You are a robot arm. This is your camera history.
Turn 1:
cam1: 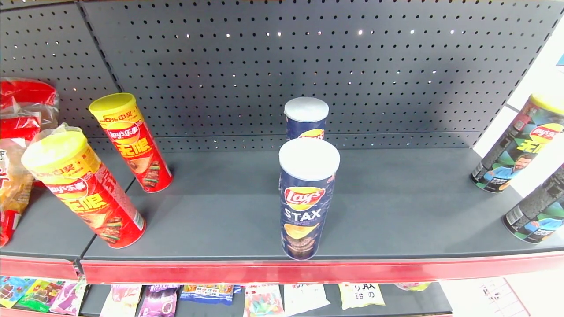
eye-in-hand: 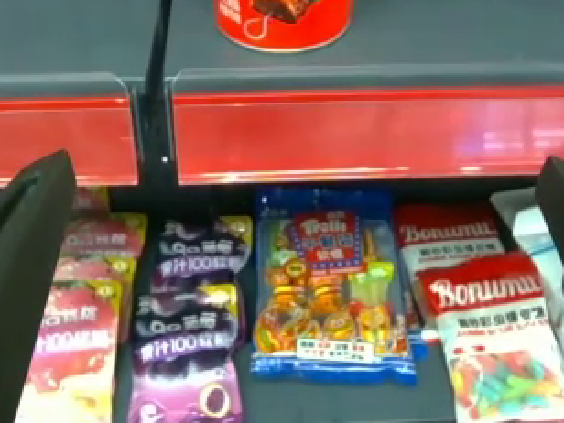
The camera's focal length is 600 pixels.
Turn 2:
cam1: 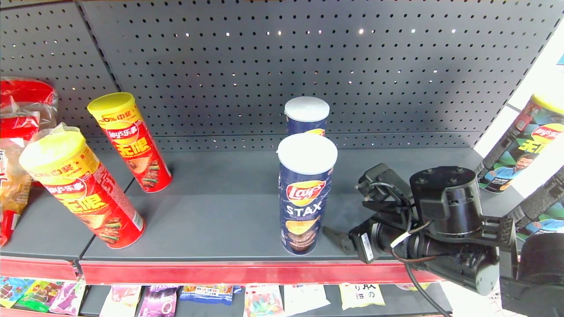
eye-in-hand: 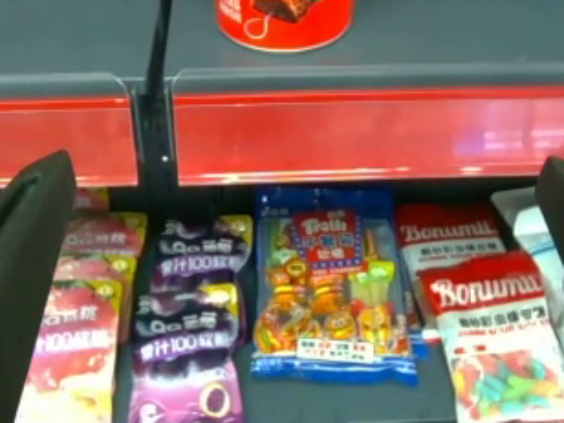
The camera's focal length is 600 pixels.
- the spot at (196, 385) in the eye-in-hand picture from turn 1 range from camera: 20 inches
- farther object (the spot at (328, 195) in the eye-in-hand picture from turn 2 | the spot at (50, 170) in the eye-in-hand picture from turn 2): The spot at (328, 195) in the eye-in-hand picture from turn 2
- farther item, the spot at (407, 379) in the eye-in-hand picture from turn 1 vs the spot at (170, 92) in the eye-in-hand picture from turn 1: The spot at (407, 379) in the eye-in-hand picture from turn 1
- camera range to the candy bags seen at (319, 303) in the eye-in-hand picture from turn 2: 22 inches
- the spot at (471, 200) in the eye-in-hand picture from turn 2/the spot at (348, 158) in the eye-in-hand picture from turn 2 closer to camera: The spot at (348, 158) in the eye-in-hand picture from turn 2
